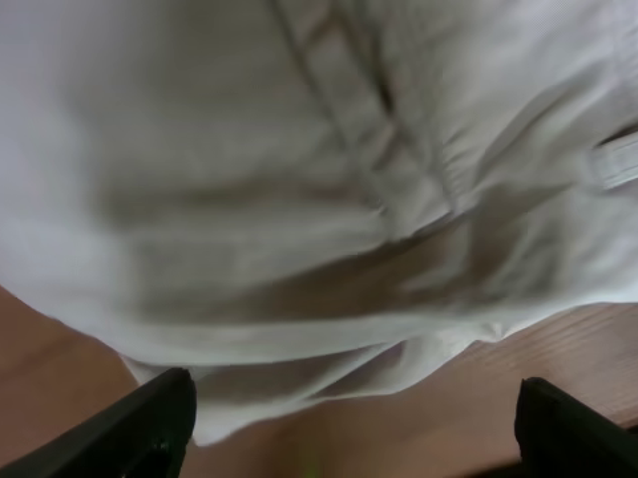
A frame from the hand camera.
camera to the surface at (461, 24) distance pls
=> ~0.146m
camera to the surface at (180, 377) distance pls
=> ~0.092m
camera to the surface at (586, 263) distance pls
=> ~0.191m
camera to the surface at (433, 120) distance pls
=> ~0.166m
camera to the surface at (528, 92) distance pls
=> ~0.159m
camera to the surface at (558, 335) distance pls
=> ~0.240m
